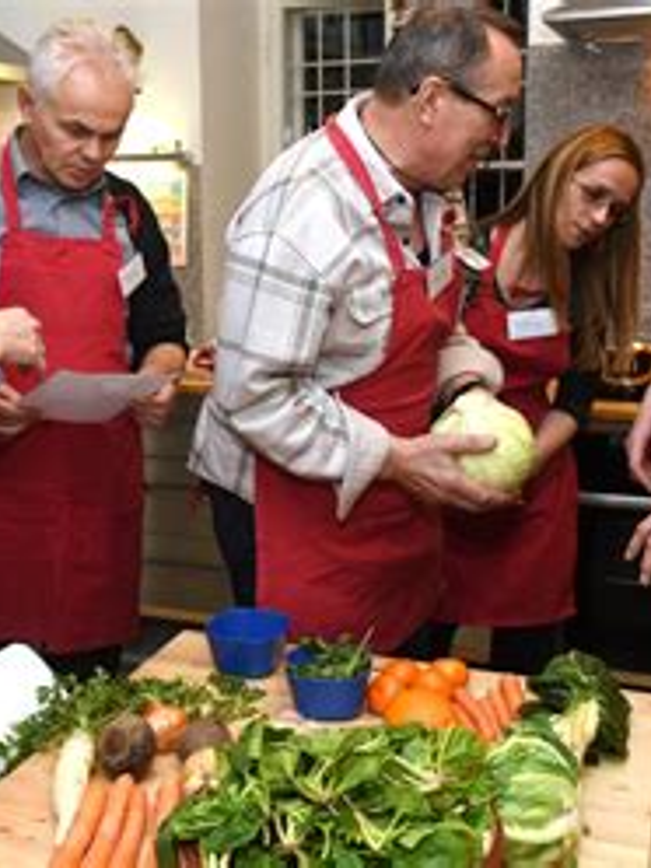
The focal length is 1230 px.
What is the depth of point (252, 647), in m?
1.557
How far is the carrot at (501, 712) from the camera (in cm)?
139.3
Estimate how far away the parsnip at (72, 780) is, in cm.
126.2
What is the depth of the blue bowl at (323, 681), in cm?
143.1
